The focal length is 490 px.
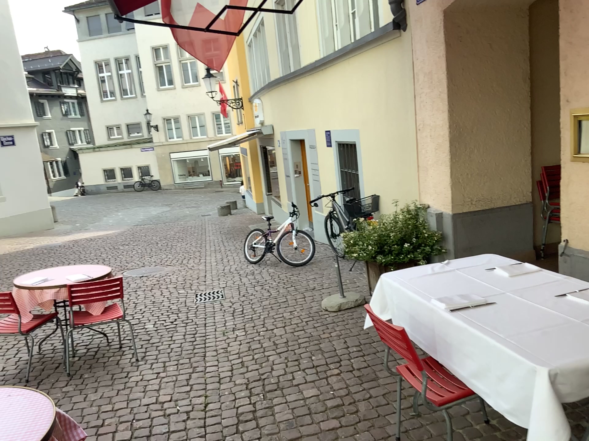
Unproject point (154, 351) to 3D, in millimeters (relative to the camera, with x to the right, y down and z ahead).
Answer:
(-1202, 1164, 4363)

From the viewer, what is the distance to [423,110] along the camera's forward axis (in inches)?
184

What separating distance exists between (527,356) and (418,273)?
1.18 m

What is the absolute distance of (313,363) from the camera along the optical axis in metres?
3.70

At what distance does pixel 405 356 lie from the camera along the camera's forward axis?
214cm

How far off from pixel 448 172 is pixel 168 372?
118 inches

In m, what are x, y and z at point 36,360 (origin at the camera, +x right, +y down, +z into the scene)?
(-2.12, 1.17, 4.11)

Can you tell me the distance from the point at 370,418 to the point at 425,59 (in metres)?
3.29

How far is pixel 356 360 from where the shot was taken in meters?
3.62

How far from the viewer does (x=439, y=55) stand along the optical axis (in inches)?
173

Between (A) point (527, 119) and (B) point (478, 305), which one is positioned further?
(A) point (527, 119)

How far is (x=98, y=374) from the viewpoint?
12.8 ft

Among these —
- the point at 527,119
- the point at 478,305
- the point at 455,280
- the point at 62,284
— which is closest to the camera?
the point at 478,305

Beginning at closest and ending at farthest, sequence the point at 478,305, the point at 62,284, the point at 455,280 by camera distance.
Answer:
the point at 478,305 → the point at 455,280 → the point at 62,284

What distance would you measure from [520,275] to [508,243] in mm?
2448

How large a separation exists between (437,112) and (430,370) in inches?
116

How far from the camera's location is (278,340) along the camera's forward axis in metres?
4.30

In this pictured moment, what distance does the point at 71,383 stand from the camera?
3764 millimetres

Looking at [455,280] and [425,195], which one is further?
[425,195]

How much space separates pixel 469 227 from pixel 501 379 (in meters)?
3.06

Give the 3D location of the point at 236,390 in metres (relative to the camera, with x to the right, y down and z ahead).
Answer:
(-0.37, 1.19, 3.43)

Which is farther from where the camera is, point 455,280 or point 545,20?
point 545,20

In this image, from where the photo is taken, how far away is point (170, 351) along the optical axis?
434 centimetres
